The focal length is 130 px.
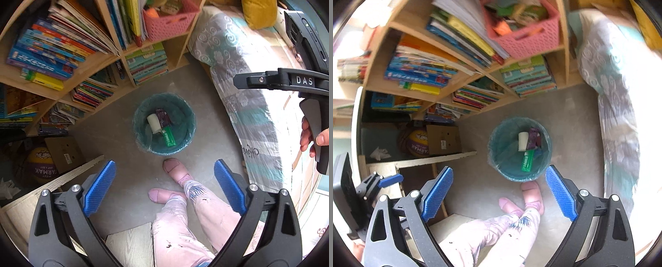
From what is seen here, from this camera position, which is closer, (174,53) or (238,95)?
(238,95)

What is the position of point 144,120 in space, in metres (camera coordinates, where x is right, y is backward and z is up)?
(-0.098, -0.590, 0.037)

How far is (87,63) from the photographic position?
348 millimetres

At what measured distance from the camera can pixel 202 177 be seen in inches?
30.09

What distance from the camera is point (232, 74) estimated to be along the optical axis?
0.462m

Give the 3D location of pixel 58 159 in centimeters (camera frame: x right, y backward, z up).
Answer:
(-51.1, -43.6, -15.0)

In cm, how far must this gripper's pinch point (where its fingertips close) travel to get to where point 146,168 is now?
64.7

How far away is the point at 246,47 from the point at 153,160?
0.745 meters

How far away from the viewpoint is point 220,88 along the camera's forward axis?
59.4cm

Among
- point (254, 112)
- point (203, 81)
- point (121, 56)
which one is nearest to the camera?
point (121, 56)

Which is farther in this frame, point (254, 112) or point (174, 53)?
point (174, 53)

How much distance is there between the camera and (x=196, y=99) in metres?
0.779

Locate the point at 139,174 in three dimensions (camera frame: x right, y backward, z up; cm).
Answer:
(-15.6, -72.9, -27.9)

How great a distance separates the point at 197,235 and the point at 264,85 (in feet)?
3.694

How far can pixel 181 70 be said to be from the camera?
773mm

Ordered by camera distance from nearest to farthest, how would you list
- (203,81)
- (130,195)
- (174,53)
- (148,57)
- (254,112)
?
(254,112), (148,57), (174,53), (130,195), (203,81)

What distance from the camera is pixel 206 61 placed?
56.9cm

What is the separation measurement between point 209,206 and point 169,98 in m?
0.443

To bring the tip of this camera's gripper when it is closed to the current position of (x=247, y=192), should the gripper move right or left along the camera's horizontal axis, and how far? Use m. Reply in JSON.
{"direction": "right", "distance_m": 0.055}

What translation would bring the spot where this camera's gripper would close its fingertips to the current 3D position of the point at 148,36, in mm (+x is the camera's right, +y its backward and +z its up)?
(-56, -213, 348)

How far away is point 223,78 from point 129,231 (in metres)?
1.136

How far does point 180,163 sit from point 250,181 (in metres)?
0.539

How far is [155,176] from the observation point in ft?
2.419

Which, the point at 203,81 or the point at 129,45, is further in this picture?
the point at 203,81

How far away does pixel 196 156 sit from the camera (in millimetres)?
766

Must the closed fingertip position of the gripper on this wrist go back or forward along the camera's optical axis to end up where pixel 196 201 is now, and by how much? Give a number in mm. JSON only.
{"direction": "forward", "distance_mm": 269}

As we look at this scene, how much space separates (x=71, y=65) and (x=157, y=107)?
1.463 ft
